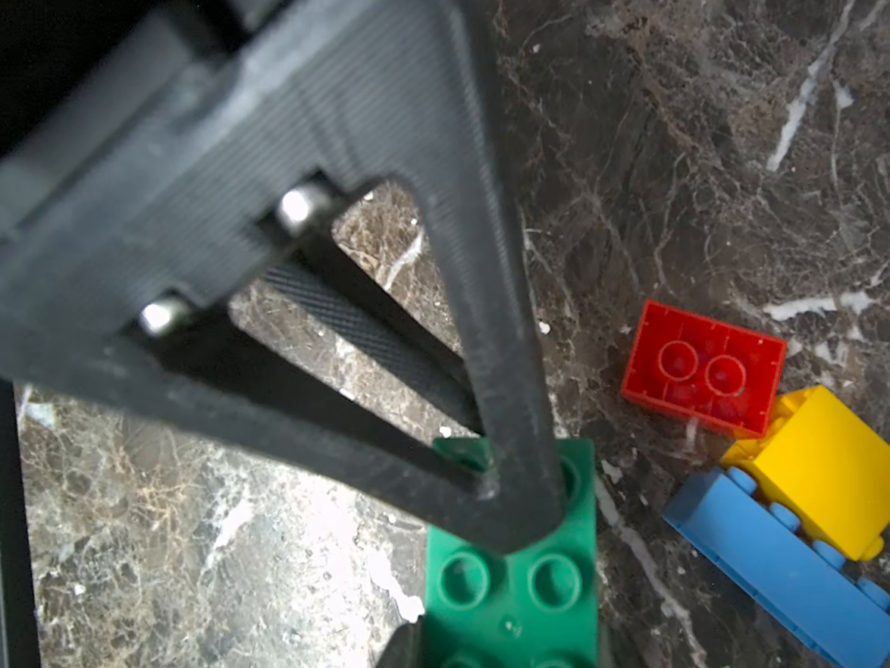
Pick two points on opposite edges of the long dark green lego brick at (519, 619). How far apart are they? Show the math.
True size: about 3.0 cm
Endpoints: (425, 619), (597, 619)
Apparent size = 597 - 425 = 172 px
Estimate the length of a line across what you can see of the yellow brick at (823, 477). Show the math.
True size: about 3.3 cm
Endpoints: (795, 512), (866, 425)
Apparent size = sqrt((866 - 795)^2 + (512 - 425)^2) = 112 px
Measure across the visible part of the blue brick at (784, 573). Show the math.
True size: about 2.2 cm
Endpoints: (759, 604), (809, 545)
Apparent size = sqrt((809 - 759)^2 + (604 - 545)^2) = 77 px
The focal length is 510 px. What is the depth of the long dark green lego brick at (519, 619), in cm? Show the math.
Depth = focal length * true size / apparent size = 510 * 3.0 / 172 = 8.9 cm
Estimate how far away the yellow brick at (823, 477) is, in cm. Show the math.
Depth = focal length * true size / apparent size = 510 * 3.3 / 112 = 15.0 cm
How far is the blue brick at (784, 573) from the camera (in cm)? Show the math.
Depth = focal length * true size / apparent size = 510 * 2.2 / 77 = 14.6 cm
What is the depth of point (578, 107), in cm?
21.3
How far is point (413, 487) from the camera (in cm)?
8.0
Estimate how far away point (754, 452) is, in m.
0.163
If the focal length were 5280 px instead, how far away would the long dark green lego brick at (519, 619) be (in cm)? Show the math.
Depth = focal length * true size / apparent size = 5280 * 3.0 / 172 = 92.1 cm
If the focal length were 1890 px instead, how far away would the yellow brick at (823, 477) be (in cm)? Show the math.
Depth = focal length * true size / apparent size = 1890 * 3.3 / 112 = 55.7 cm
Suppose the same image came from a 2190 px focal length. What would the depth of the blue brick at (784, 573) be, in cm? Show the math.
Depth = focal length * true size / apparent size = 2190 * 2.2 / 77 = 62.6 cm
